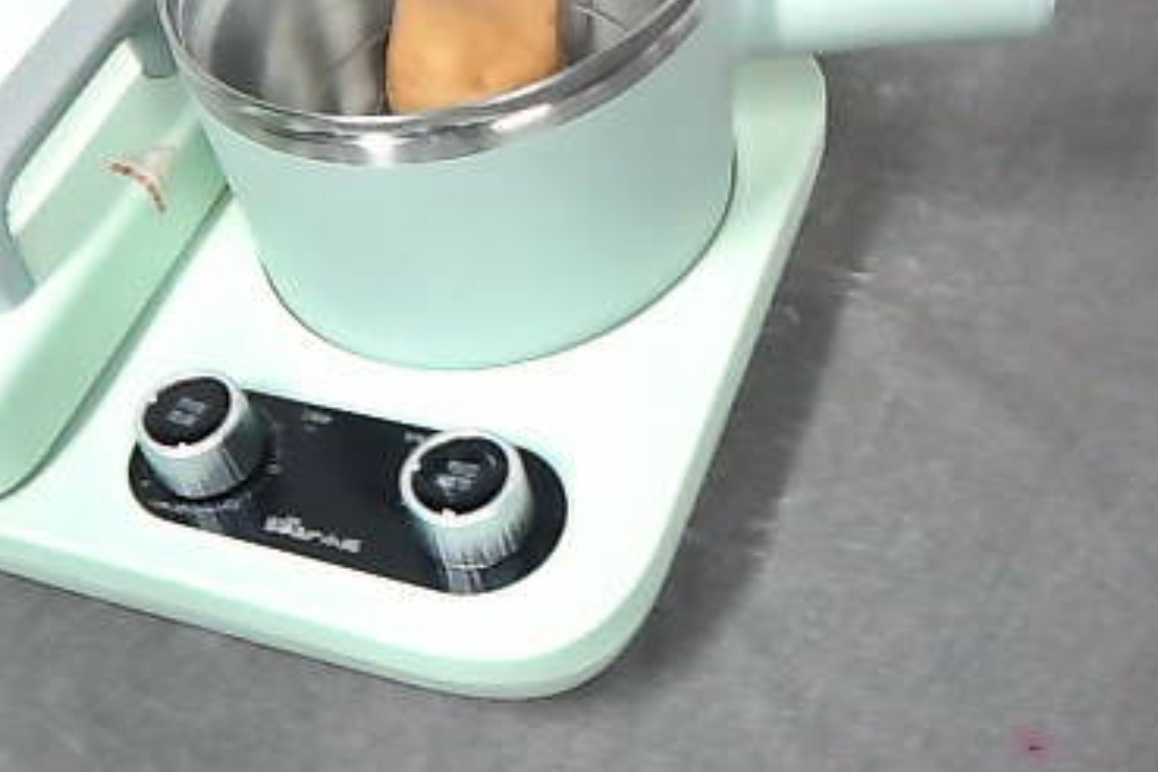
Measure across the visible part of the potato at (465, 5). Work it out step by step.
Physical size ≈ 4.6 cm
Endpoints: (397, 1), (562, 13)
Size in the image = √((562 − 397)² + (13 − 1)²) = 165 px
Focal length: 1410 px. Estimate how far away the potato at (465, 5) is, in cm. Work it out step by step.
Depth = focal length × physical size / size in the image = 1410 × 4.6 / 165 = 39.3 cm
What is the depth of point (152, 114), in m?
0.457
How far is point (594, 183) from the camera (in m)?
0.368
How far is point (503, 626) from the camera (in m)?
0.363
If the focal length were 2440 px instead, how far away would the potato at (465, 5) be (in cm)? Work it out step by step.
Depth = focal length × physical size / size in the image = 2440 × 4.6 / 165 = 68.0 cm
